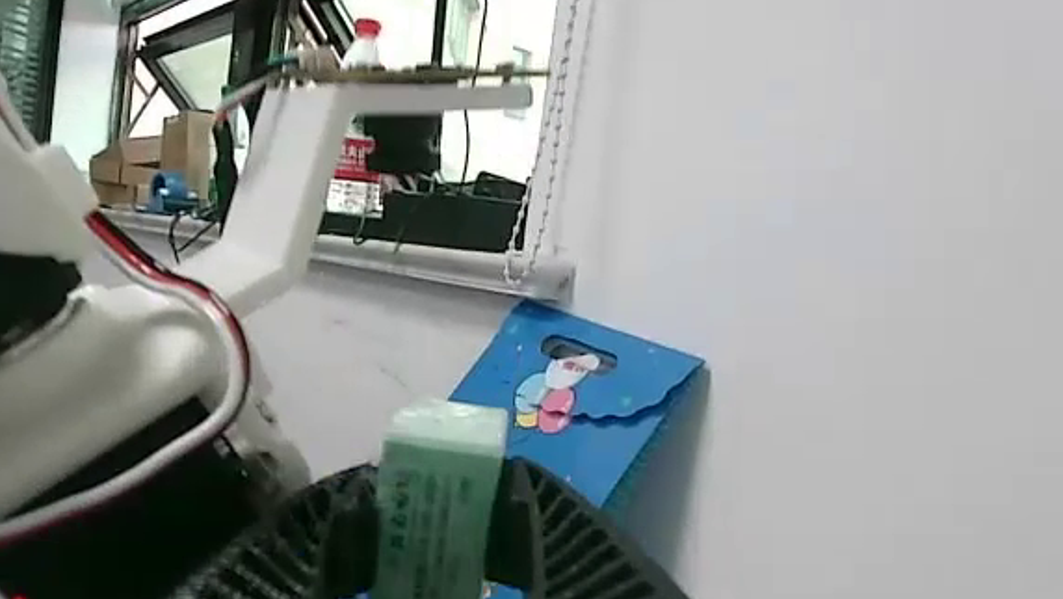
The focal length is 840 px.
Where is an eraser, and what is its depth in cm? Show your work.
Position in the image: (428, 598)
Opposite edges: (374, 579), (482, 594)
Size in pixels = √((482 − 374)² + (594 − 579)²) = 109 px
Physical size ≈ 1.6 cm
Depth = focal length × physical size / size in pixels = 840 × 1.6 / 109 = 12.3 cm
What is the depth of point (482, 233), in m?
0.732
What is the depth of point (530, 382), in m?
0.615
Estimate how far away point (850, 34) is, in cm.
49.7
